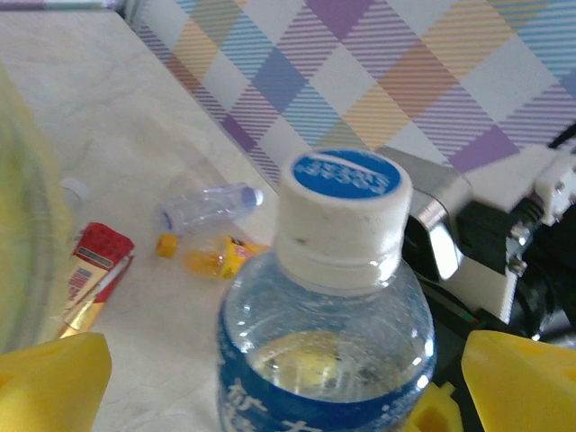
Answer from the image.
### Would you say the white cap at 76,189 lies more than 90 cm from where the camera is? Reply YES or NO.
NO

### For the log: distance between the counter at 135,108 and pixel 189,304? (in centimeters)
34.0

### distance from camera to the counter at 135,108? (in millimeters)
580

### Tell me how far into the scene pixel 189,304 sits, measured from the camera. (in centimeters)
46.1

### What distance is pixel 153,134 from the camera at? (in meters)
0.575

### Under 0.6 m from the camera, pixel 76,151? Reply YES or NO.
YES

